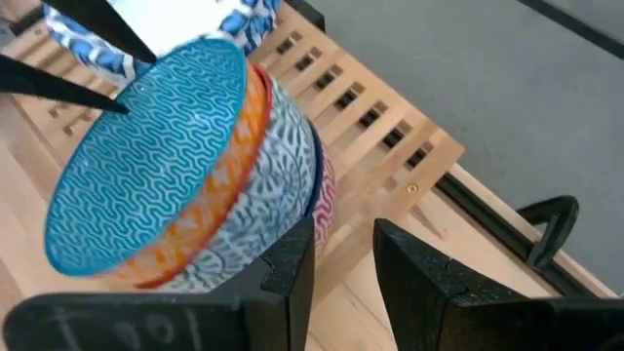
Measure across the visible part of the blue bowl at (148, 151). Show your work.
Physical span: about 12.4 cm
Edge pixels: (51, 265), (240, 53)
Apparent span = sqrt((240 - 51)^2 + (265 - 53)^2) = 284 px
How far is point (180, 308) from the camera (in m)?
0.03
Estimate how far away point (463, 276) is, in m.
0.07
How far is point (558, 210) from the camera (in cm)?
36.0
